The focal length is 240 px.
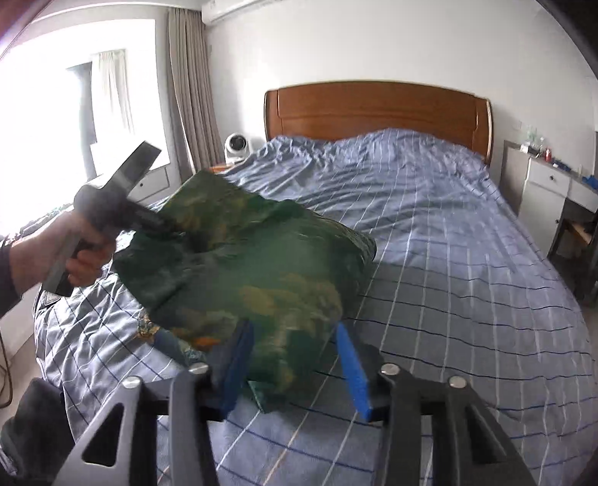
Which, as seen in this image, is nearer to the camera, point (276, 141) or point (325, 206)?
point (325, 206)

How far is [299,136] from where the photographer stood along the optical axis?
1809 mm

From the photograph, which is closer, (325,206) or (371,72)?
(325,206)

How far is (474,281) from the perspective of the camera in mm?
339

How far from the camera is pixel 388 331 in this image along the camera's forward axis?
27.3cm

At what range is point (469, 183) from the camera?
94.2cm

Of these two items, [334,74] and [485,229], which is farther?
[334,74]

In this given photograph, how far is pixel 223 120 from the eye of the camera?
86.26 inches

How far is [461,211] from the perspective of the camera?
65.3cm

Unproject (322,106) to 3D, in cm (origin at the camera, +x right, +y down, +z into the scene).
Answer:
(18.8, -107.4, 164.4)

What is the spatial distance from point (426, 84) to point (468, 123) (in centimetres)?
41.1

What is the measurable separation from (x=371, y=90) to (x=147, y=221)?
5.905ft

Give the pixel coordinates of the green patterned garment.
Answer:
(252, 271)

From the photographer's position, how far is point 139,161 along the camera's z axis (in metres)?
0.216

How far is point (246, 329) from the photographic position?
10.4 cm

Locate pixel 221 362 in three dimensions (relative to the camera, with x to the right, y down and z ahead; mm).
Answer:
(-29, 45, 78)

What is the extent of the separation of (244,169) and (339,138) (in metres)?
0.817

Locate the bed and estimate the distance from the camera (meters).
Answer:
[451,264], 0.394 meters

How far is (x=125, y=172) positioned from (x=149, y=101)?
2.466m
